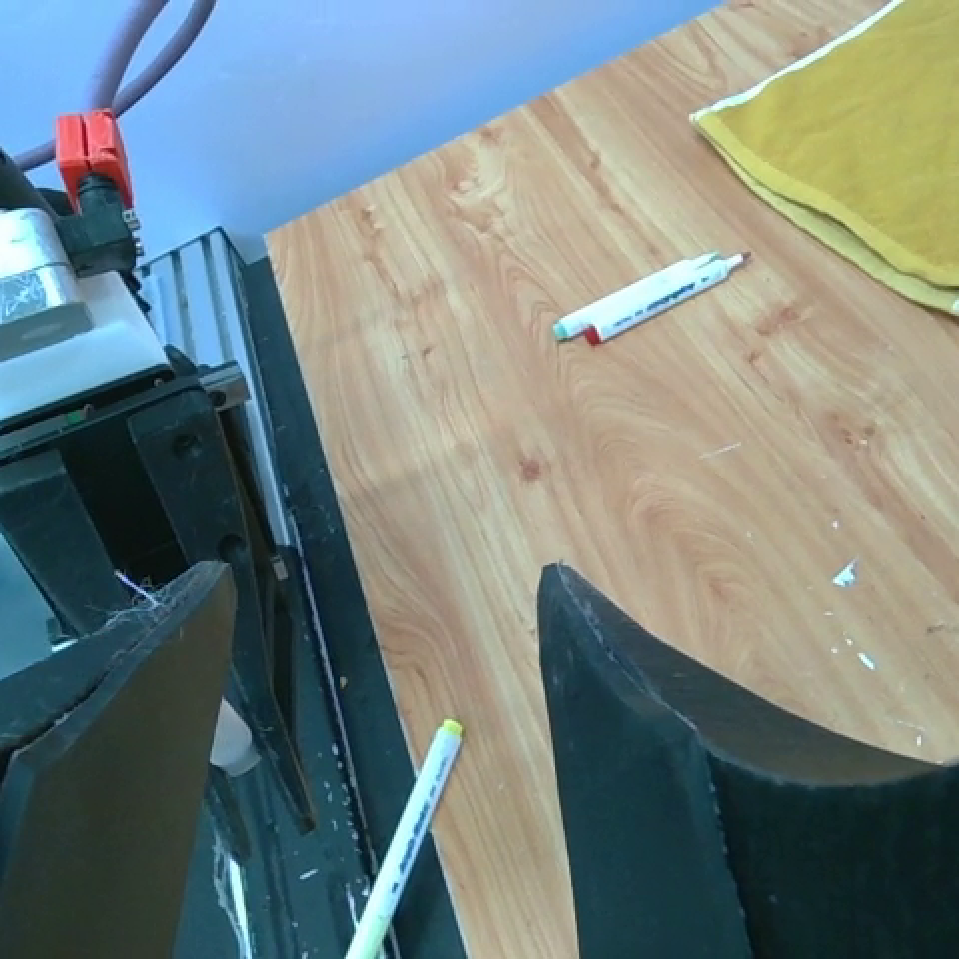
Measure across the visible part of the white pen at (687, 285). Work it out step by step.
True size ≈ 10.9 cm
Opposite edges: (586, 337), (745, 257)
Size in the image = √((745 − 586)² + (337 − 257)²) = 178 px
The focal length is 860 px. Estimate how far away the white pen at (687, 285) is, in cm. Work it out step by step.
Depth = focal length × true size / size in the image = 860 × 10.9 / 178 = 52.7 cm
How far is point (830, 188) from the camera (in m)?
0.52
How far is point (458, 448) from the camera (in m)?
0.52
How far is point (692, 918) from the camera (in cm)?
6.6
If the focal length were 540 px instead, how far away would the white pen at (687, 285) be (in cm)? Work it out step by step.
Depth = focal length × true size / size in the image = 540 × 10.9 / 178 = 33.1 cm
